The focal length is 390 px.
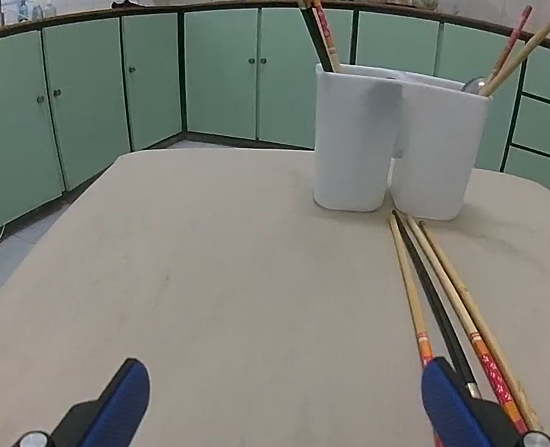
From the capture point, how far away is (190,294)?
24.3 centimetres

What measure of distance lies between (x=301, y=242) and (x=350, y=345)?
4.34 inches

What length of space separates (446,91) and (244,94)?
177.0 cm

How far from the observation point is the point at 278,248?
0.959 feet

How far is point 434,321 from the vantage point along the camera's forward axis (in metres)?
0.223

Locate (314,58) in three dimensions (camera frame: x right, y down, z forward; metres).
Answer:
(0.175, -0.760, 1.687)

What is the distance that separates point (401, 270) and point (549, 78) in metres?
1.546

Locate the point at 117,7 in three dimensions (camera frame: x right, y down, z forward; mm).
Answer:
(-726, -1017, 1526)

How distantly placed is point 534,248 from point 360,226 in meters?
0.166

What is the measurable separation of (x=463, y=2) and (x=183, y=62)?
1545 millimetres

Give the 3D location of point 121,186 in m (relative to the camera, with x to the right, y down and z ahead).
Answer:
(-0.161, -0.041, 0.391)

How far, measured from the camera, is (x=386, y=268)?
272 millimetres

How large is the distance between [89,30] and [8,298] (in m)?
1.540

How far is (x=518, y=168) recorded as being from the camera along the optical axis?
57.86 inches

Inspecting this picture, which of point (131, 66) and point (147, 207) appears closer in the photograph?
point (147, 207)

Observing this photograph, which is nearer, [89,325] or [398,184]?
[89,325]

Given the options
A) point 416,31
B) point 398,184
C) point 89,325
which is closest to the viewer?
point 89,325

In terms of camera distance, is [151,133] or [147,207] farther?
[151,133]

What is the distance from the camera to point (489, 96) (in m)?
0.282

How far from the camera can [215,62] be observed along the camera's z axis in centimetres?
191.4

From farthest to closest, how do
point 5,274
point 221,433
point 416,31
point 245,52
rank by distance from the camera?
1. point 245,52
2. point 416,31
3. point 5,274
4. point 221,433

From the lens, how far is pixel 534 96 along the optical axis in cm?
130.5

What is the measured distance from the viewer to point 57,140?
1.365 metres
